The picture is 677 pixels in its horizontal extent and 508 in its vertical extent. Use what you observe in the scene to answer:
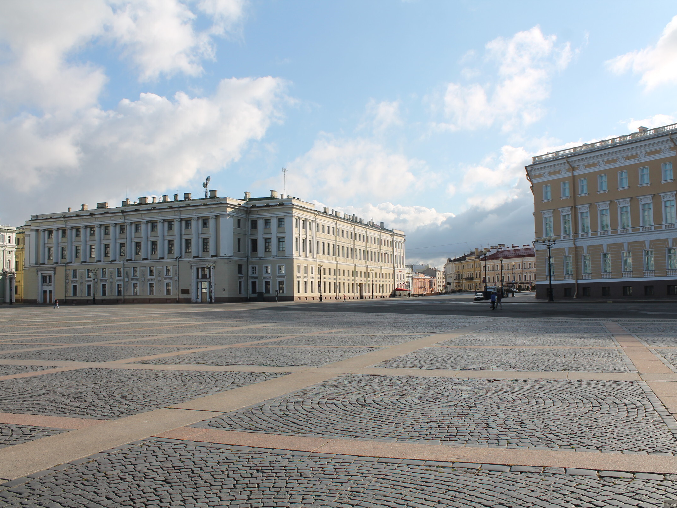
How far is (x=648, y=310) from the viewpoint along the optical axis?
1224 inches

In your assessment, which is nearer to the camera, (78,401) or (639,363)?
(78,401)

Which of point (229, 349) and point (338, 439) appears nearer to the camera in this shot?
point (338, 439)

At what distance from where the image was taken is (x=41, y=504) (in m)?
4.35

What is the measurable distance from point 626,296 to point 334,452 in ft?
172

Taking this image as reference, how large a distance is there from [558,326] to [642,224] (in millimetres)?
34981

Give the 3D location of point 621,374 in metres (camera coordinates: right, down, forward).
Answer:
(4.93, 2.10, 9.67)

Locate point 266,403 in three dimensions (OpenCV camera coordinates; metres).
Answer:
(-1.01, 2.08, 7.81)

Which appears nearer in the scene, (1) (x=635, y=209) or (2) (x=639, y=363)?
(2) (x=639, y=363)

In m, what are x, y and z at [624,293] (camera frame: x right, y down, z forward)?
(26.36, 3.62, 51.14)

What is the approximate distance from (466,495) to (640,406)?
407 cm

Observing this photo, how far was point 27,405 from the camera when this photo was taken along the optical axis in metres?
7.97

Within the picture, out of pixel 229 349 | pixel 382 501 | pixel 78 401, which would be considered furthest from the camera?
pixel 229 349

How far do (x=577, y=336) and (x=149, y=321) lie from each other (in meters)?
22.5

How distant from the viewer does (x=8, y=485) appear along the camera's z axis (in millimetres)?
4735

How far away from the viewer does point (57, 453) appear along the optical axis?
559 cm

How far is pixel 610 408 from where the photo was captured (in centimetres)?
712

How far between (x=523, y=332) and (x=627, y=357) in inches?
284

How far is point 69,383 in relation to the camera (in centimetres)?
983

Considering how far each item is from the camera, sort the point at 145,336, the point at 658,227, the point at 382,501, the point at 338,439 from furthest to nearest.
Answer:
the point at 658,227 > the point at 145,336 > the point at 338,439 > the point at 382,501

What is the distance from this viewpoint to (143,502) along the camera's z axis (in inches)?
173

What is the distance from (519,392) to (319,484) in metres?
4.64

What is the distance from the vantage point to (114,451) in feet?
18.7
